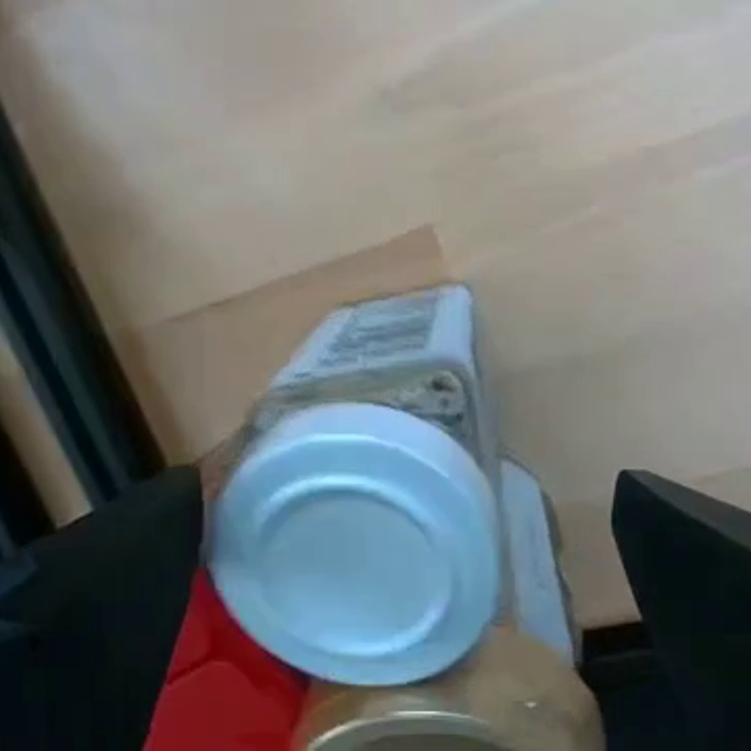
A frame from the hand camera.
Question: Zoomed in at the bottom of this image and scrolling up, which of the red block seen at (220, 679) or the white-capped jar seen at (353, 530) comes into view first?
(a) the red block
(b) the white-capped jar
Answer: (a) the red block

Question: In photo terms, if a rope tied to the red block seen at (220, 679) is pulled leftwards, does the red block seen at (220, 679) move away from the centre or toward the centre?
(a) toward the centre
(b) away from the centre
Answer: (b) away from the centre

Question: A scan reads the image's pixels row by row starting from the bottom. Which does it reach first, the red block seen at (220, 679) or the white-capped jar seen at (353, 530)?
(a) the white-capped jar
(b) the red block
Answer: (b) the red block

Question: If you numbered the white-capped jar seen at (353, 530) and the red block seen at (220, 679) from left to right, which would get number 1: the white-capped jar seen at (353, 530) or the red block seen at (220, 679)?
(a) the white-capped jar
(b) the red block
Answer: (b) the red block

